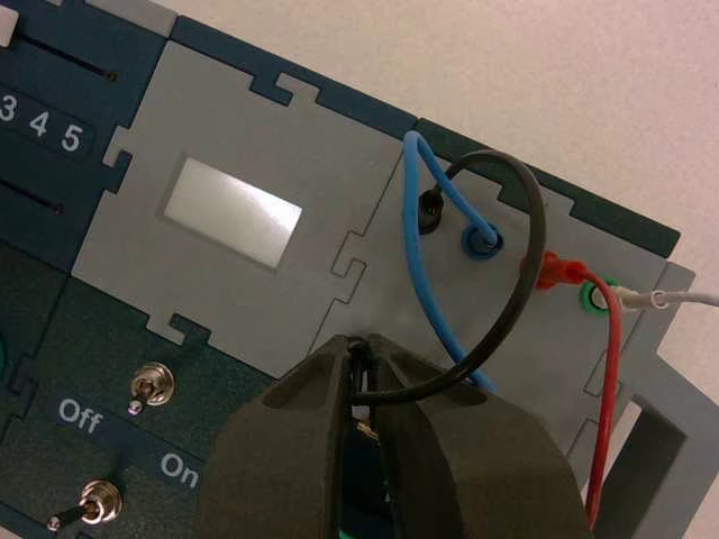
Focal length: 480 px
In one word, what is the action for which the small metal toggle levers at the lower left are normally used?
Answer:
Switching
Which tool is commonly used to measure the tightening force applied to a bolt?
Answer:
A torque wrench
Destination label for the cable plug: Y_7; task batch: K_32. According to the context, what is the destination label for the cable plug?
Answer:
The destination label for the cable plug is Y_7.
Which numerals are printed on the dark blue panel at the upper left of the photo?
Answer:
The numerals 3, 4 and 5 are printed on the panel.
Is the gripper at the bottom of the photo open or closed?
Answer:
The gripper is closed or nearly closed, with its fingertips close together.
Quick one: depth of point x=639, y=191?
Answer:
Around 254 mm.
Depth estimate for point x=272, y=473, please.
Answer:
Around 69 mm.
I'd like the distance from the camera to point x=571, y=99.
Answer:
Around 254 mm.
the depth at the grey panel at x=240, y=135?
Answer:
Around 177 mm.
